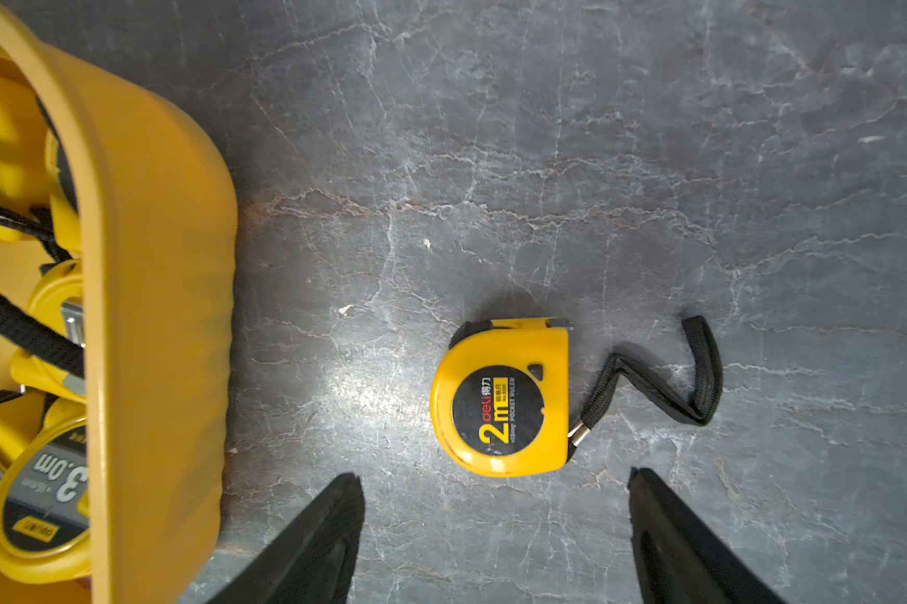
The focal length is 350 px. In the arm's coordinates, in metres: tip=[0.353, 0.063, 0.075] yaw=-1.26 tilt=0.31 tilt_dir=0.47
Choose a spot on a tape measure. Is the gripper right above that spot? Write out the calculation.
Tape measure: pixel (501, 380)
Going straight down, the gripper lands at: (500, 425)
Error right in the picture ~ 0.000 m
Error up in the picture ~ 0.017 m
Picture right, in the arm's axes = (cos(yaw), sin(yaw)) = (cos(-1.26), sin(-1.26)) = (0.306, -0.952)
Picture up, in the arm's axes = (-sin(yaw), cos(yaw)) = (0.952, 0.306)
Move = error right * picture right + error up * picture up = 0.000 * (0.306, -0.952) + 0.017 * (0.952, 0.306) = (0.016, 0.005) m
New position = tip + move = (0.353, 0.063) + (0.016, 0.005) = (0.369, 0.068) m
Length of the move = sqrt(0.016**2 + 0.005**2) = 0.017 m
Lined up (within 0.02 m)? 0.017 < 0.02, so yes
